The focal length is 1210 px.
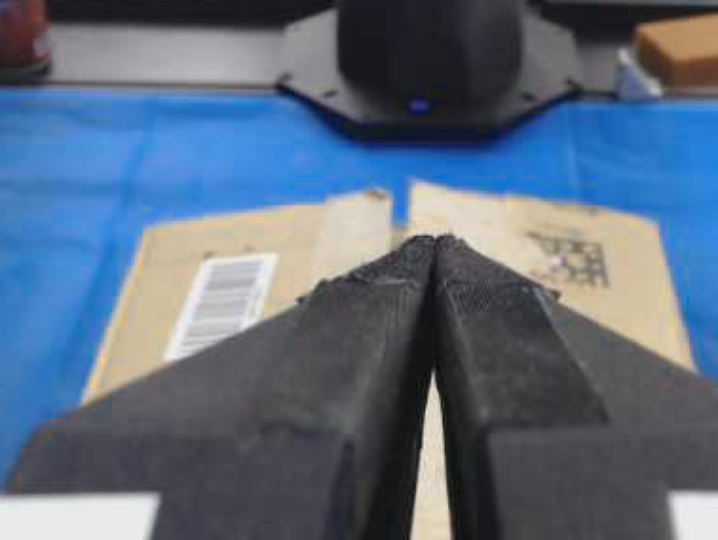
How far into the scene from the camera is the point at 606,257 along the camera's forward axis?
1.422 feet

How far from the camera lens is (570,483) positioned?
0.231 ft

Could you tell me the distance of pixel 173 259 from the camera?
45.8cm

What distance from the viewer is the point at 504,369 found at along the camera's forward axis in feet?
0.300

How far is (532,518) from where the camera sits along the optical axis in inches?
2.68

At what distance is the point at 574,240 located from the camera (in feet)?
1.453

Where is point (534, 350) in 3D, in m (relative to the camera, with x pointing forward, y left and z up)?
(0.097, -0.014, -0.006)

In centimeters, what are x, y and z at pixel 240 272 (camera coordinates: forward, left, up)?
(44.3, 4.3, -0.1)

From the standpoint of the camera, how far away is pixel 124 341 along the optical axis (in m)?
0.415

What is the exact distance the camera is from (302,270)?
17.17 inches

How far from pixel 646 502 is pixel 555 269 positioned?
362 millimetres

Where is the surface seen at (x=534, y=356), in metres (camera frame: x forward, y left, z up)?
(0.094, -0.014, -0.007)

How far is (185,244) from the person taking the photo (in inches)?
18.39
